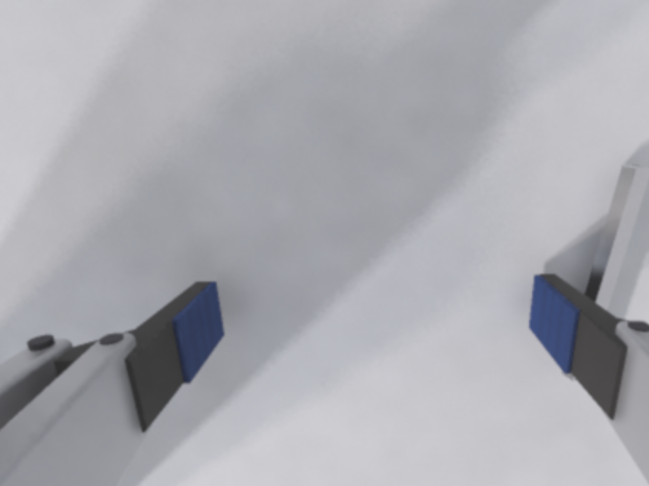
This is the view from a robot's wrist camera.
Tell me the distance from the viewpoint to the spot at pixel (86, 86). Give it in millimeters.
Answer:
129
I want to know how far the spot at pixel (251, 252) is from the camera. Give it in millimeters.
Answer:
136
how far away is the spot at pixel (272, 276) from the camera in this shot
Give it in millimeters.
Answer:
138
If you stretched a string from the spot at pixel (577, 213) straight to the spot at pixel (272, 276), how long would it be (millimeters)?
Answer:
98
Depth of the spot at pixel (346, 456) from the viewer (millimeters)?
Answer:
155
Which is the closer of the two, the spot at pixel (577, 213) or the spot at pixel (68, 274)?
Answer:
spot at pixel (577, 213)
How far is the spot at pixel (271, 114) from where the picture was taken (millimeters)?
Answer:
123
